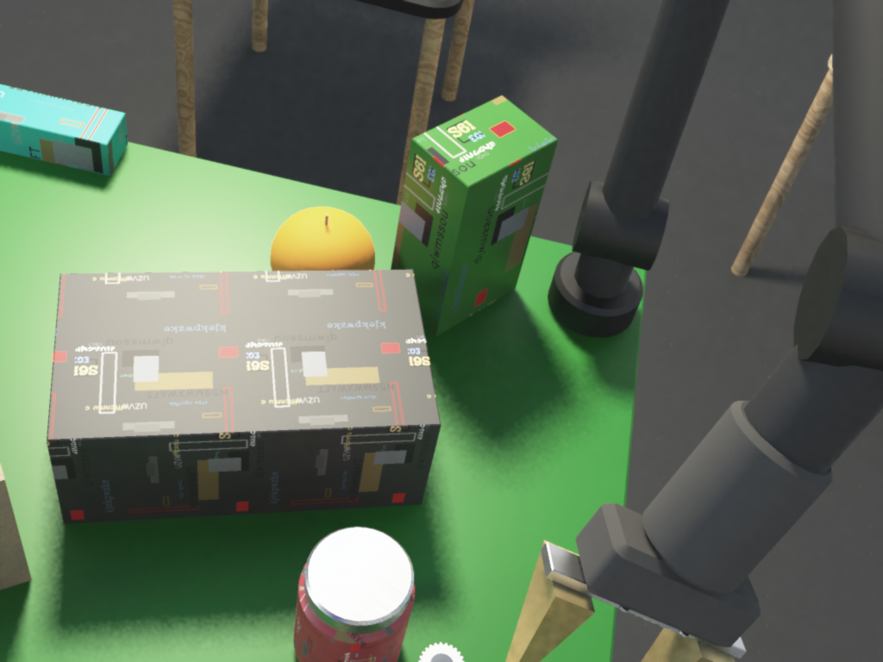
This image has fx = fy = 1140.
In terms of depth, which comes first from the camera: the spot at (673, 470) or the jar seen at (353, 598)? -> The nearer one is the jar seen at (353, 598).
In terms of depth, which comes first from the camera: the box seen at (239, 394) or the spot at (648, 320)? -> The nearer one is the box seen at (239, 394).
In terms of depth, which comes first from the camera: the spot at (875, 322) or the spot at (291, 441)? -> The nearer one is the spot at (875, 322).
